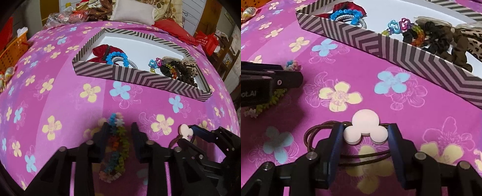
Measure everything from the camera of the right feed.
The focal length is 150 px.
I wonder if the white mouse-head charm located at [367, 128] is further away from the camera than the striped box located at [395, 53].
no
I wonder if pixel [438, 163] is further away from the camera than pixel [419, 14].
no
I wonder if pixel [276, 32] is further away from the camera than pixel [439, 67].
yes
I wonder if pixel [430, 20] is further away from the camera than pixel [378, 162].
yes
